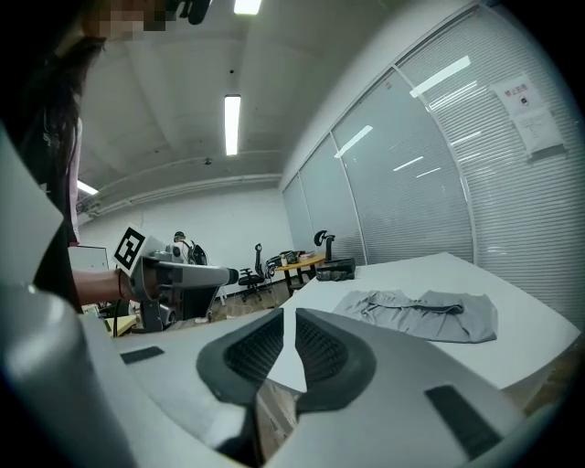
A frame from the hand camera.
How far into the scene is pixel column 256, row 208, counting from the camera? In feet, please. Answer: About 10.6 ft.
What margin of depth does pixel column 287, row 265 have over pixel column 322, row 233? In feet, please. Answer: Approximately 1.2 ft.
I want to know how far pixel column 176, row 160 is from the camera. In feet, please. Answer: The camera is 7.8 ft from pixel column 176, row 160.
I'm trying to tell which is farther from the camera, pixel column 368, row 236 or pixel column 204, row 217. Answer: Pixel column 204, row 217.
